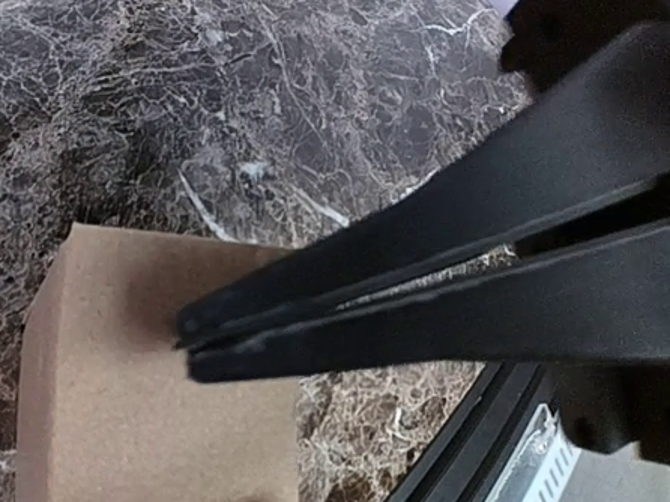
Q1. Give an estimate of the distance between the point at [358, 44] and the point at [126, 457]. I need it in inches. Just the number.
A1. 12.4

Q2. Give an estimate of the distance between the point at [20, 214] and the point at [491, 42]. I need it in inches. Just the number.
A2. 18.7

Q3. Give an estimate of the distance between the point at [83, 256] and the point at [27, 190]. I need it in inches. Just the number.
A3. 4.4

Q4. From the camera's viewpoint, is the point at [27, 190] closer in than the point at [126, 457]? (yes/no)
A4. No

